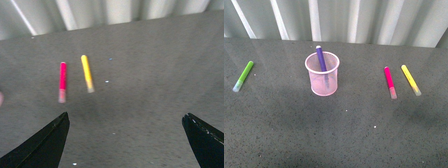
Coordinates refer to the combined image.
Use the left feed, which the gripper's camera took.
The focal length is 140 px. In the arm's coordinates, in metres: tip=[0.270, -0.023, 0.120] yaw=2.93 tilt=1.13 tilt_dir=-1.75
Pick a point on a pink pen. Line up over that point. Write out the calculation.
Pink pen: at (62, 81)
Spot straight below the gripper: (122, 158)
Error right in the picture ~ -0.164 m
Error up in the picture ~ 0.191 m
Picture right, in the arm's axes = (cos(yaw), sin(yaw)) = (cos(2.93), sin(2.93)) = (-0.978, 0.210)
Picture up, in the arm's axes = (-sin(yaw), cos(yaw)) = (-0.210, -0.978)
Move = error right * picture right + error up * picture up = -0.164 * (-0.978, 0.210) + 0.191 * (-0.210, -0.978) = (0.120, -0.221) m
New position = tip + move = (0.270, -0.023) + (0.120, -0.221) = (0.390, -0.244) m
Length of the move = sqrt(0.120**2 + (-0.221)**2) = 0.251 m
Lined up already (within 0.02 m)? 0.251 >= 0.02, so no
